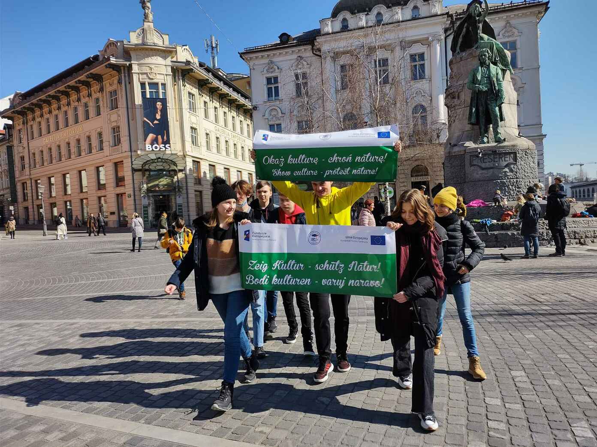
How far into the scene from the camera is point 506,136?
1405 centimetres

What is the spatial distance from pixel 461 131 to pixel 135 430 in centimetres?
1460

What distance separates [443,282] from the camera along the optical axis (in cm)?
327

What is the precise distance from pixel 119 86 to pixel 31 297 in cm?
3224

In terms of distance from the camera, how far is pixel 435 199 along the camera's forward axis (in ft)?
12.9

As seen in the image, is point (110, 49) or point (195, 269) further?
point (110, 49)

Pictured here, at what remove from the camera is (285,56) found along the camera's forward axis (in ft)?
134

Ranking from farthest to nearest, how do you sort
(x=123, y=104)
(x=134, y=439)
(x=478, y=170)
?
(x=123, y=104) > (x=478, y=170) > (x=134, y=439)

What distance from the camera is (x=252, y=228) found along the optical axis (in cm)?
370

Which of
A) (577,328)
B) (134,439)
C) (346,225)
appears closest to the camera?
(134,439)

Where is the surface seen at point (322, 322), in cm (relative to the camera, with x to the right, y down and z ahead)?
(24, 96, 402)

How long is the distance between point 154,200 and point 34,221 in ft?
80.4

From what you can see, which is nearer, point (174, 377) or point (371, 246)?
point (371, 246)

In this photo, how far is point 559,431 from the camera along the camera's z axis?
2.95 metres

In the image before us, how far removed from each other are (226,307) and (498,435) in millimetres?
2352

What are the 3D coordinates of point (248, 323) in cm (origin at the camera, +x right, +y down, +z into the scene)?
(-76, 150, 624)

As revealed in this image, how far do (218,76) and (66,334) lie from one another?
43.0 meters

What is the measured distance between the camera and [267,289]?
3740mm

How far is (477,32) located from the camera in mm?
14438

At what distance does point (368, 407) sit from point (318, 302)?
102 centimetres

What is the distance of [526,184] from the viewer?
13.6 metres

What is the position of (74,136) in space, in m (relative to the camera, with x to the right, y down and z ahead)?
(-23.01, -8.93, 42.53)

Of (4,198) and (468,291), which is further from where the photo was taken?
(4,198)
